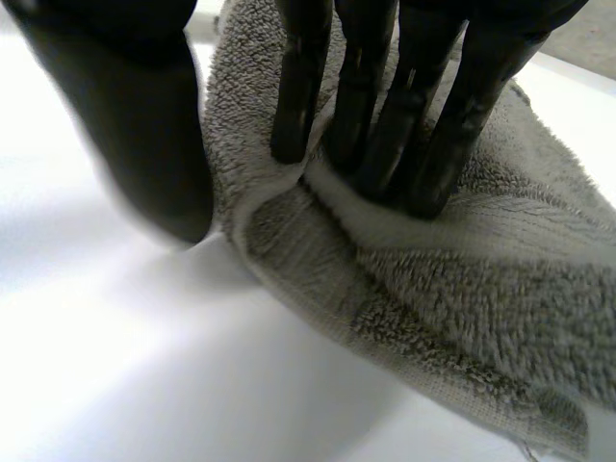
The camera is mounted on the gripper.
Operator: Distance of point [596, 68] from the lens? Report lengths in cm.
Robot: 60 cm from the camera.
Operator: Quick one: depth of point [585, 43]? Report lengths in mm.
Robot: That's 609 mm.
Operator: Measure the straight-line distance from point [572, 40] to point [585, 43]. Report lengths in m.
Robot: I'd say 0.02 m.
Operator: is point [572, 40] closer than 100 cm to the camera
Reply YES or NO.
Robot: YES
